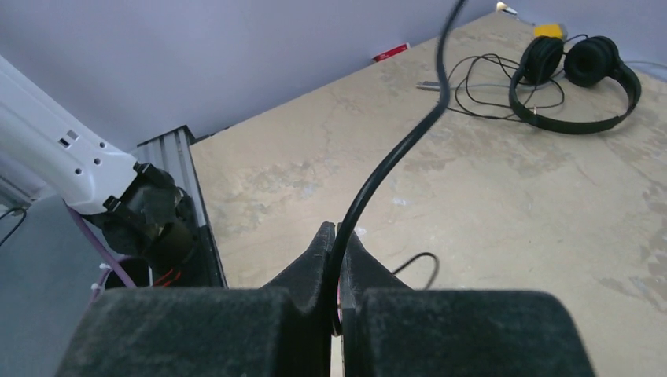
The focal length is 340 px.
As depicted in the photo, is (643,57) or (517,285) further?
(643,57)

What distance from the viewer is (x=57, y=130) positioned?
0.294 meters

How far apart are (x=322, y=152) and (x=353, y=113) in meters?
0.103

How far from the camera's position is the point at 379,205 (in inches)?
18.33

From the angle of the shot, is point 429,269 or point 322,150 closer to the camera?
point 429,269

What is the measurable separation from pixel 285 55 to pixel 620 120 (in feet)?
1.792

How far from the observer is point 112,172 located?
0.331 meters

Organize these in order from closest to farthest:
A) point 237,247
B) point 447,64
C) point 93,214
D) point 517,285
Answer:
1. point 93,214
2. point 517,285
3. point 237,247
4. point 447,64

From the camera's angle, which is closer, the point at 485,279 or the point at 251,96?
the point at 485,279

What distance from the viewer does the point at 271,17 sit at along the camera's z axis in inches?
23.33

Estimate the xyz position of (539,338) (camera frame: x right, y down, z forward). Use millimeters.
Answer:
(19, 14, 32)

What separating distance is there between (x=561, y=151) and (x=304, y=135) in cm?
38.8

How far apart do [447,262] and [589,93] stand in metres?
0.376

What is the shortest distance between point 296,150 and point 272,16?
0.243 metres

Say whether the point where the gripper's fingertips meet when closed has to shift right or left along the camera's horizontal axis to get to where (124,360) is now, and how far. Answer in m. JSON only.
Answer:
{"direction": "left", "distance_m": 0.018}

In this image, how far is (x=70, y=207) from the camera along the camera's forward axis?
1.114 feet

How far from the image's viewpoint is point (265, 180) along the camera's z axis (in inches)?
21.16

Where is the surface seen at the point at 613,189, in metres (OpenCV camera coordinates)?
(0.336, -0.006, 0.415)

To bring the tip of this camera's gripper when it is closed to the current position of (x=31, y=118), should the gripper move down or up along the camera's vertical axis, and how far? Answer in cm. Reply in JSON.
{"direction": "up", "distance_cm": 7.7}

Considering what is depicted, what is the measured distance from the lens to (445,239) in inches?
16.38

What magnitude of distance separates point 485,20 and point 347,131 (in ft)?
1.385

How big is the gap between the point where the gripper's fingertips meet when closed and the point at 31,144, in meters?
0.293

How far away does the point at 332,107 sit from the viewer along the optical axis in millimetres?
623

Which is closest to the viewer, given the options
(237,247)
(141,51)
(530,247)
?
(530,247)

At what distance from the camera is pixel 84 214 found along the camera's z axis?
334mm

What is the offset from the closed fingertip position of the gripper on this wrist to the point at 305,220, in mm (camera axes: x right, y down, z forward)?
(-46, 21, 323)

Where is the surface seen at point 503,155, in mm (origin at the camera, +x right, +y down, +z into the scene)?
(232, -55, 481)
